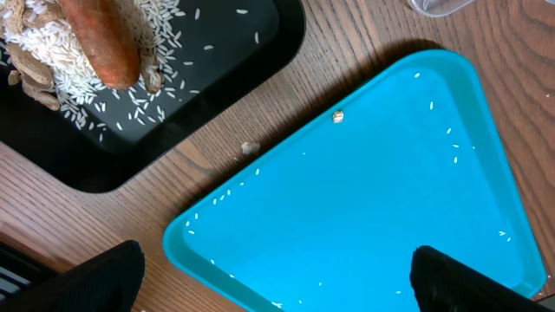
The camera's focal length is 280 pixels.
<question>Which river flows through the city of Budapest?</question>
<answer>The Danube</answer>
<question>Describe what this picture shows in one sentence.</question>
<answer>A bright blue tray with a few scattered white grains sits on a wooden surface beside a black tray holding white grains, tan pieces and a reddish-brown sausage-shaped item.</answer>
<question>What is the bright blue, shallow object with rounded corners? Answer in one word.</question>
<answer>Tray</answer>
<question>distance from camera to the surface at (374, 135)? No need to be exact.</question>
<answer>235mm</answer>
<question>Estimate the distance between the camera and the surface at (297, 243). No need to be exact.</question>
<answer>291mm</answer>
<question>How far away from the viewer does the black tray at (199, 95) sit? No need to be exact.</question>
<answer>200mm</answer>
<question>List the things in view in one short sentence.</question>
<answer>There are a blue tray, a black tray, white rice-like grains, tan pieces, a reddish-brown sausage-shaped item, part of a clear object and dark gripper fingers on a wooden surface.</answer>
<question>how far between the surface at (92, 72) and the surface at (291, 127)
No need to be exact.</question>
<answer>144mm</answer>
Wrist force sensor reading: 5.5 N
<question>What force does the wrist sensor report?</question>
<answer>The wrist sensor reports a force of 5.5 N.</answer>
